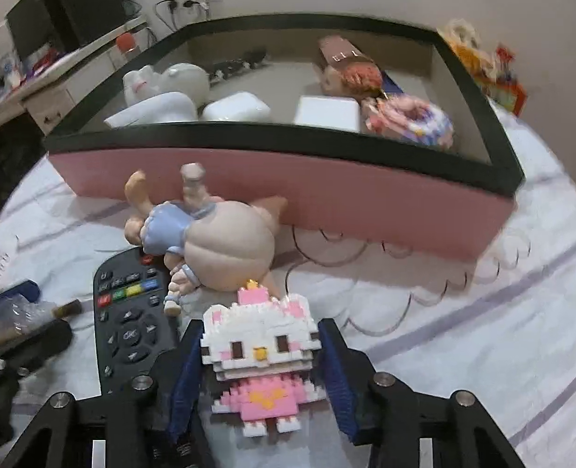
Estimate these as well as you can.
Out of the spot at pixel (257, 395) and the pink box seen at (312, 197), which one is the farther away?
the pink box seen at (312, 197)
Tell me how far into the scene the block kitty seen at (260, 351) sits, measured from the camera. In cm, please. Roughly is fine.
~9 centimeters
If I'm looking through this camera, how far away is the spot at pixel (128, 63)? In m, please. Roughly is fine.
~0.20 meters
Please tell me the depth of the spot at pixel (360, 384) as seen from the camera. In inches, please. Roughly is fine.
~3 inches
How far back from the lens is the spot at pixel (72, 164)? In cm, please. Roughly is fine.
~15 centimeters
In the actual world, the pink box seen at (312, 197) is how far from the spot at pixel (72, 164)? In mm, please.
~161 millimeters
